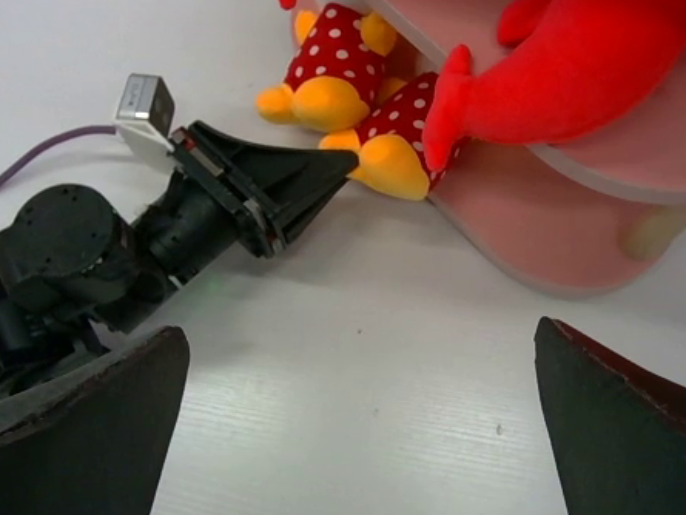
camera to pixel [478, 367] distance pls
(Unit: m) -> 0.455 m
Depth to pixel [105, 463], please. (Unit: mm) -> 109 mm
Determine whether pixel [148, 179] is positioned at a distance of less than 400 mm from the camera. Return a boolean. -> False
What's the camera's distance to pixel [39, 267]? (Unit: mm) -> 340 mm
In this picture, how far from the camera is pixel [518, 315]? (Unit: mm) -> 466 mm
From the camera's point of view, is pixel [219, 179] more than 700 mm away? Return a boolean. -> False
